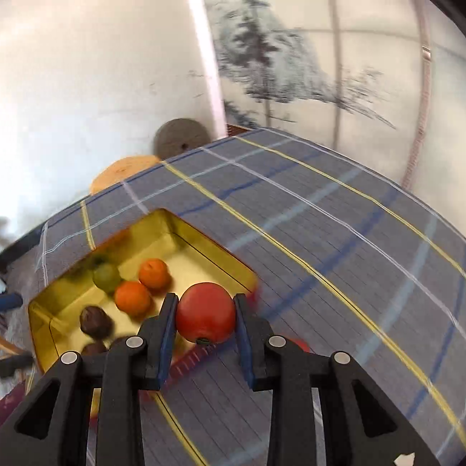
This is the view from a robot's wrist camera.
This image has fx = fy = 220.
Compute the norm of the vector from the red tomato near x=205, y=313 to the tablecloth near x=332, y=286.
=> Somewhere around 19.2 cm.
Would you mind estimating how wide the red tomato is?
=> Looks like 2.9 cm.
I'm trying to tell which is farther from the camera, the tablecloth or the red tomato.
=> The tablecloth, I'd say.
